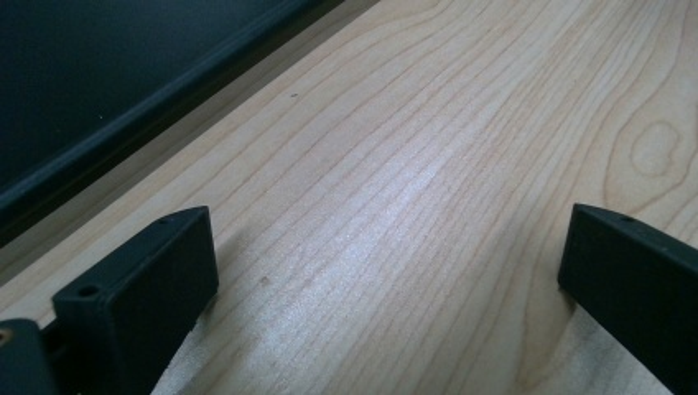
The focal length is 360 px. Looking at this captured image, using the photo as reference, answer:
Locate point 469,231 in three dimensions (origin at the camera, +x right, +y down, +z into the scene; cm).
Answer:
(4.0, 1.1, 11.9)

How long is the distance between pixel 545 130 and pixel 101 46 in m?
0.185

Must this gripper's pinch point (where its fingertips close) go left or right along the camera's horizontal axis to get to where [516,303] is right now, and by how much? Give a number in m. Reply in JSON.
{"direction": "right", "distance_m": 0.041}

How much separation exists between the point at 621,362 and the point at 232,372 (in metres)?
0.101

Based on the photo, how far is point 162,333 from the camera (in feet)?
0.223

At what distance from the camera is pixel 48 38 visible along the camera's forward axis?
0.152 metres

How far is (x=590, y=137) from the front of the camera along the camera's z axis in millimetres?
136

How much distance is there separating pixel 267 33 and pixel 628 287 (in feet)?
0.496

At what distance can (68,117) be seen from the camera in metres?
0.134

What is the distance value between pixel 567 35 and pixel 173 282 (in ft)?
0.603

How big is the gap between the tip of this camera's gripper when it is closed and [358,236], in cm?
1.0

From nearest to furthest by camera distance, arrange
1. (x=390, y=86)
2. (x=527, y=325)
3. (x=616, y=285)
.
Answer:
(x=616, y=285)
(x=527, y=325)
(x=390, y=86)

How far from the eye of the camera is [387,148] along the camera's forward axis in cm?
13.4

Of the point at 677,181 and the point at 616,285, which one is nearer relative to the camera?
the point at 616,285

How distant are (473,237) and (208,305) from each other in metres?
0.083

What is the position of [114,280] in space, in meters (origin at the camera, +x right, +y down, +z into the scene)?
(-0.038, 0.014, 0.058)

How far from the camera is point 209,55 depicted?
5.72 inches

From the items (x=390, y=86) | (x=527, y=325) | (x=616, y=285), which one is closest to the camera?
(x=616, y=285)

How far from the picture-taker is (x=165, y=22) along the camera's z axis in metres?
0.157

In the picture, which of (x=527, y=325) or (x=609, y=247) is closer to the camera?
(x=609, y=247)

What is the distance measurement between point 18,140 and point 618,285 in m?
0.189

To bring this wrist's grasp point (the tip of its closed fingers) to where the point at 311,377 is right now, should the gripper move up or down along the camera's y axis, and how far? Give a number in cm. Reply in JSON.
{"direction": "down", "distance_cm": 4.3}

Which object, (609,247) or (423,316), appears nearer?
(609,247)

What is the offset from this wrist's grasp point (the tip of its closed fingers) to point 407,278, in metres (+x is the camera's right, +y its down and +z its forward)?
(0.009, 0.018, -0.002)

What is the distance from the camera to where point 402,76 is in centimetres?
14.9

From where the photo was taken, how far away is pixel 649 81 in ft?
0.485

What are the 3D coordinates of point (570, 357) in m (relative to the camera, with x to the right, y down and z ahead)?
(0.063, 0.046, 0.102)
